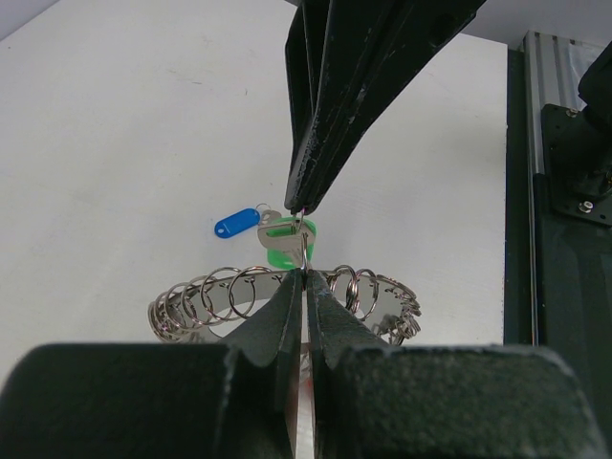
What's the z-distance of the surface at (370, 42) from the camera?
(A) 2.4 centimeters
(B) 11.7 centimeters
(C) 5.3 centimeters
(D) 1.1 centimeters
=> B
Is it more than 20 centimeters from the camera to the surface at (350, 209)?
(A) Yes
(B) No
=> A
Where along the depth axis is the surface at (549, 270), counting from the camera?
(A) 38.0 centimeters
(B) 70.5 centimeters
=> A
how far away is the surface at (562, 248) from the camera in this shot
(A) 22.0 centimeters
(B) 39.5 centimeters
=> B
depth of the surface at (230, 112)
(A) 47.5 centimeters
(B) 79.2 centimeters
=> A
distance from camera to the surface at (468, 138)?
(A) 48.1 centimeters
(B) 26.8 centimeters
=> A
